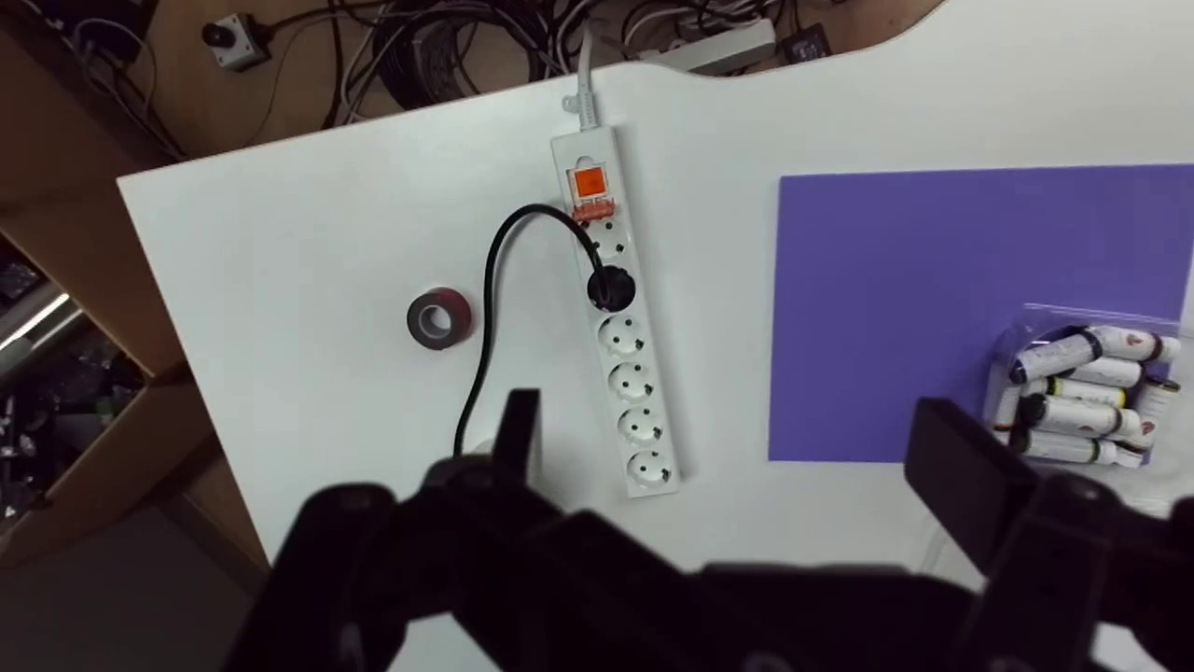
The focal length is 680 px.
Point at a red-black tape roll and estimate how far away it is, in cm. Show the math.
Pixel: (445, 300)
Opposite edges: (410, 332), (468, 305)
Apparent size = √((468 - 410)² + (332 - 305)²) = 64 px
Physical size ≈ 5.6 cm
Depth = focal length · physical size / apparent size = 680 · 5.6 / 64 = 59.5 cm
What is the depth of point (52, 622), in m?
1.211
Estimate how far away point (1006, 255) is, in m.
0.560
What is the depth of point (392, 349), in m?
0.635
